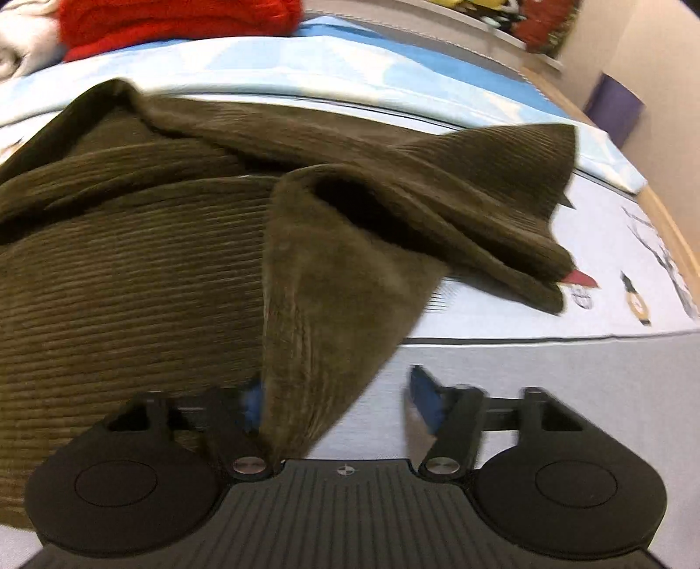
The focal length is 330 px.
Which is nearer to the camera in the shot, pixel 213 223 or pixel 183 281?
pixel 183 281

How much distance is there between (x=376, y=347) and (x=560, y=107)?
1.054 meters

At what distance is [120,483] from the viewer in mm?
43

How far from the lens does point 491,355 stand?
20.8 cm

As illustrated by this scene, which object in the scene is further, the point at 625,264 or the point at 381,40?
the point at 381,40

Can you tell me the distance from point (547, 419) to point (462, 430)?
0.029m

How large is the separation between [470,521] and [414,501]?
1.1 cm

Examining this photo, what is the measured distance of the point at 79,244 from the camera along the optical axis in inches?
6.90

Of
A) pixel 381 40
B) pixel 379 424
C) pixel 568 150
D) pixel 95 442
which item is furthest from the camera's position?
pixel 381 40

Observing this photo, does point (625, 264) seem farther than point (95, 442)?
Yes

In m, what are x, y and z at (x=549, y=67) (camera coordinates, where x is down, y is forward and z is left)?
(-0.886, 0.863, -0.792)

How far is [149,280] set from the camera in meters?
0.177

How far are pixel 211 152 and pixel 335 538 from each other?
10.41 inches

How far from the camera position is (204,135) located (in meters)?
0.230

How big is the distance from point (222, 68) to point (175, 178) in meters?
0.302

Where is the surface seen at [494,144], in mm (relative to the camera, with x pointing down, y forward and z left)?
(-133, 250, -132)

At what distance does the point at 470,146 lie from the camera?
24.9 centimetres

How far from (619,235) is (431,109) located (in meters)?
0.351

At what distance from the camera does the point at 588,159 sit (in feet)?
1.646

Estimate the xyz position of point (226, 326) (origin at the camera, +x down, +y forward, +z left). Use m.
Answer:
(0.018, 0.175, 0.067)

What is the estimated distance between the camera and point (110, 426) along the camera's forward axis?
0.210ft

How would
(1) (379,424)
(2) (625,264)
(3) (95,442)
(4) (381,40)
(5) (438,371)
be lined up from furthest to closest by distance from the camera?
1. (4) (381,40)
2. (2) (625,264)
3. (5) (438,371)
4. (1) (379,424)
5. (3) (95,442)

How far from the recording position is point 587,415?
195 millimetres
